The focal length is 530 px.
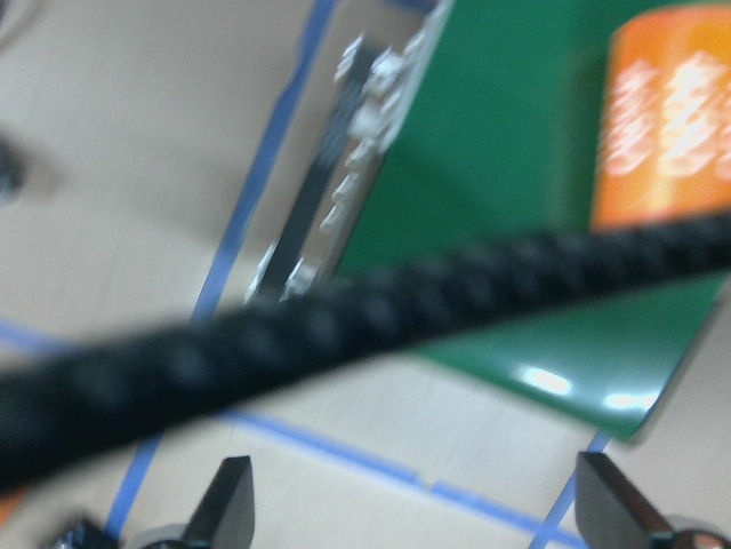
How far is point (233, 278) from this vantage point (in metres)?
0.275

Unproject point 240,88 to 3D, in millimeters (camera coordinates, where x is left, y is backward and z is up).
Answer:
(62, -256, 91)

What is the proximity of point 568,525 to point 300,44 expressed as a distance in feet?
1.021

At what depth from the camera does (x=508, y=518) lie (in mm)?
318

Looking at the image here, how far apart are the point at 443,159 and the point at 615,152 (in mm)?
66

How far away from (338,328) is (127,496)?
205mm

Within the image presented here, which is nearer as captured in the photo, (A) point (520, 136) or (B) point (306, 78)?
(A) point (520, 136)

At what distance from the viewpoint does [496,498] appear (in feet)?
1.029

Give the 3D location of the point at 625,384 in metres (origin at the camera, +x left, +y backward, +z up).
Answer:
(-0.108, -0.223, -0.046)

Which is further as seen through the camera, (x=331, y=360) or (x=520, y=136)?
(x=520, y=136)

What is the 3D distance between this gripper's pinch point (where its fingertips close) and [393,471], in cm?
15.5

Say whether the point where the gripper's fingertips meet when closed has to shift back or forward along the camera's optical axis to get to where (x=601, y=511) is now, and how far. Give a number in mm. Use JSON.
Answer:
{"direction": "back", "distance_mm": 32}

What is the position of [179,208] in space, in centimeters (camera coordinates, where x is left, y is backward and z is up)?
(9.5, -26.6, 3.4)

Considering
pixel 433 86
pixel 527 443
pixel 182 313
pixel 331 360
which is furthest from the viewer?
pixel 527 443

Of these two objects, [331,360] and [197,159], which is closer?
[331,360]

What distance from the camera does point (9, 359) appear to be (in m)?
0.276

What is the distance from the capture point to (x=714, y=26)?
0.195 metres

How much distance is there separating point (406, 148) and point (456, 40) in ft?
0.138

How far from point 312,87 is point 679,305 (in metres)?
0.190

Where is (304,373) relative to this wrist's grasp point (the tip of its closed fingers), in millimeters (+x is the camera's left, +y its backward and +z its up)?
(33, -12, 26)

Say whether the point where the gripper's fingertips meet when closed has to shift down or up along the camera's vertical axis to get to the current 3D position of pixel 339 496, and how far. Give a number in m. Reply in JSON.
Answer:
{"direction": "down", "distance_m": 0.070}

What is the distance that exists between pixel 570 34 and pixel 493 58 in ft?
0.098

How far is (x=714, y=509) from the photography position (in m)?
0.328

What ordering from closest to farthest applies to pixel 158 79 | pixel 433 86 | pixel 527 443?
pixel 433 86 → pixel 158 79 → pixel 527 443

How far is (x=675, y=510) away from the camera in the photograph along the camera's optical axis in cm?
32.7

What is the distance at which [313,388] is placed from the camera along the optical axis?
0.953 ft

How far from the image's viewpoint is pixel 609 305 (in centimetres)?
21.5
